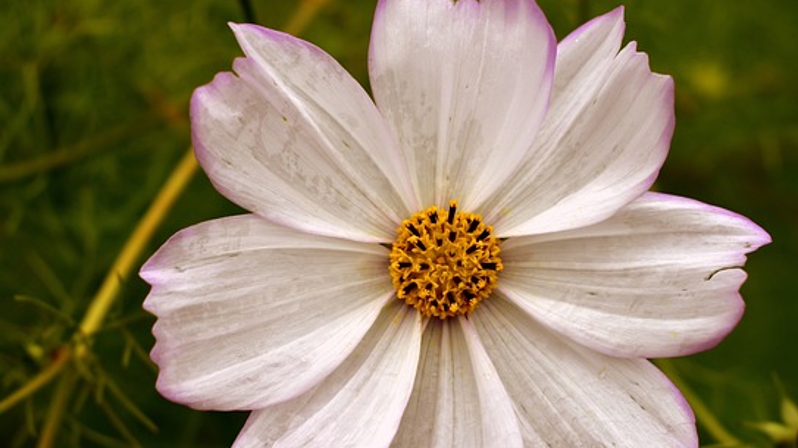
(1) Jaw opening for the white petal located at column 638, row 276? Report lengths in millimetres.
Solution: 18mm
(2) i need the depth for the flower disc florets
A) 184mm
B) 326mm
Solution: A
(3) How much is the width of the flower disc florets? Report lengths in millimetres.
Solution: 14mm
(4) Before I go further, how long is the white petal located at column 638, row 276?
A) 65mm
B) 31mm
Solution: B
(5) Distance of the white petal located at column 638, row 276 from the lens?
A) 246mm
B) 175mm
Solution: B
